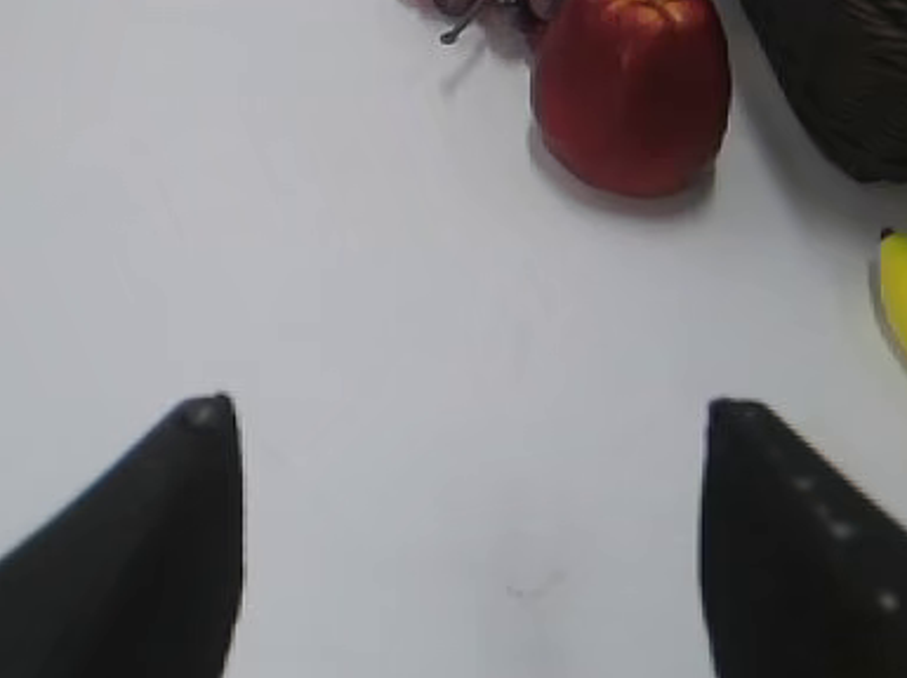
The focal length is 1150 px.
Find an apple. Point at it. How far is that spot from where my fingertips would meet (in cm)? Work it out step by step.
Where the fingertips would meet: pixel (475, 489), depth ≈ 12.0 cm
Apple: pixel (634, 74), depth ≈ 40.2 cm
Ahead = object depth - fingertip depth = 40.2 - 12.0 = 28.2 cm
Right of the fingertips ≈ 6.0 cm
Down from the fingertips ≈ -6.8 cm
Distance = sqrt(ahead^2 + right^2 + down^2) = sqrt(28.2^2 + 6.0^2 + (-6.8)^2) = 29.6 cm
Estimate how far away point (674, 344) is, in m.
0.407
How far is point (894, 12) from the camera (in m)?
0.393
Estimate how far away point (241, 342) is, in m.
0.382
